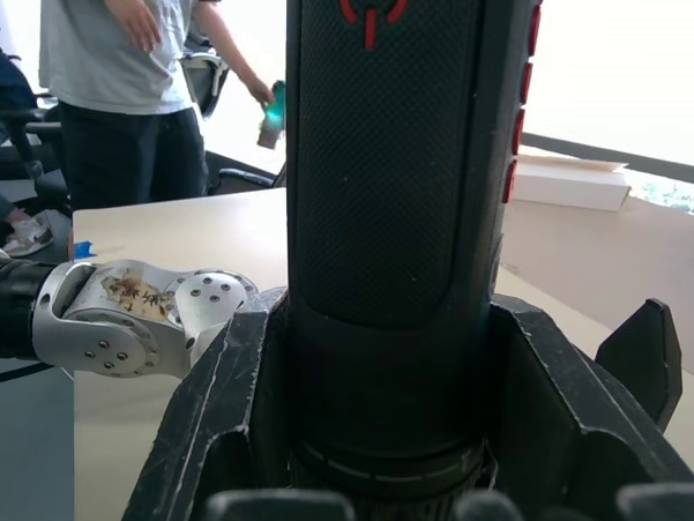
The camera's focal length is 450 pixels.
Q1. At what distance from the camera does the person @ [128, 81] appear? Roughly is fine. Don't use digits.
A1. One hundred three centimetres

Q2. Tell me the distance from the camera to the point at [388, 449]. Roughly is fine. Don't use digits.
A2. Seven centimetres

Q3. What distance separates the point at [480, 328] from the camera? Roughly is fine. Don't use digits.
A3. Seven centimetres

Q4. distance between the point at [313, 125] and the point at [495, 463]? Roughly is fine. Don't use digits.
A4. Seven centimetres

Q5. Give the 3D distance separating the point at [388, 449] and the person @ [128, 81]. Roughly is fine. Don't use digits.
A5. One hundred sixteen centimetres

